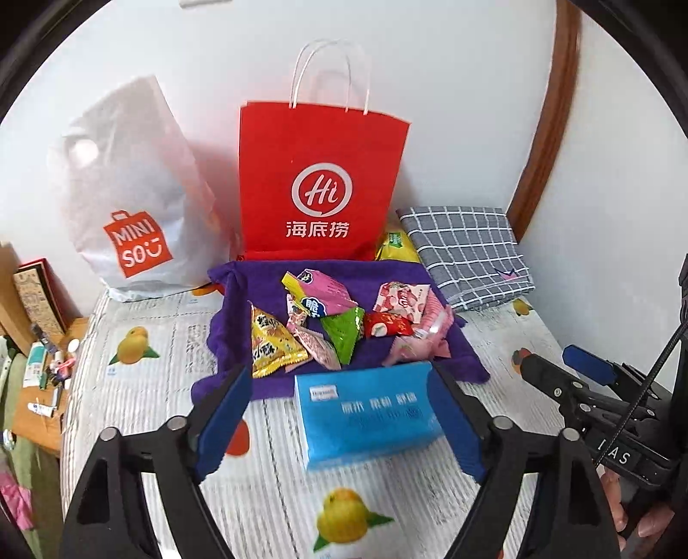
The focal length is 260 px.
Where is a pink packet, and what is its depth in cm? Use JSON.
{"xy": [314, 290], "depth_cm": 32.5}
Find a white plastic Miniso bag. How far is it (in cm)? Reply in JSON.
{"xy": [134, 197], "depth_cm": 22.4}
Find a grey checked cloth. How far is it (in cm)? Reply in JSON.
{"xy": [467, 247], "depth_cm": 51.1}
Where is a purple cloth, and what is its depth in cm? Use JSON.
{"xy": [252, 280], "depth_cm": 39.5}
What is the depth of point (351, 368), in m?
0.324
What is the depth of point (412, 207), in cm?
49.6
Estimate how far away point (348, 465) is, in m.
0.240
